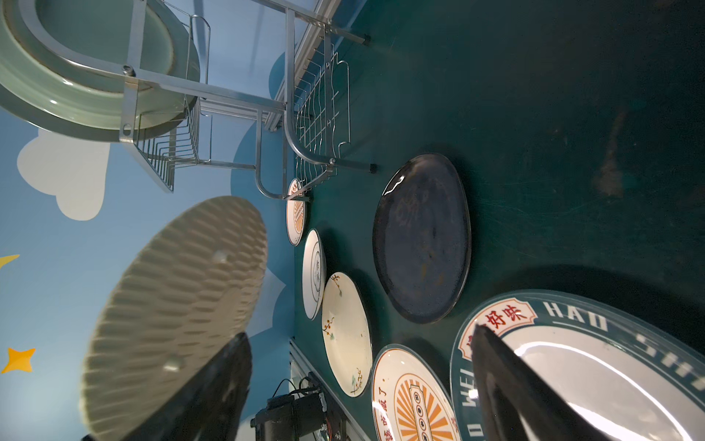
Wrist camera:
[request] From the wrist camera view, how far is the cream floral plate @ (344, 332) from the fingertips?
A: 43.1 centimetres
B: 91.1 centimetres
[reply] A
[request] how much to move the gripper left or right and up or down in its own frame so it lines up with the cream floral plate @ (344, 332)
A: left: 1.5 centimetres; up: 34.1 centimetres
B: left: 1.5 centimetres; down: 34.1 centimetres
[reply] B
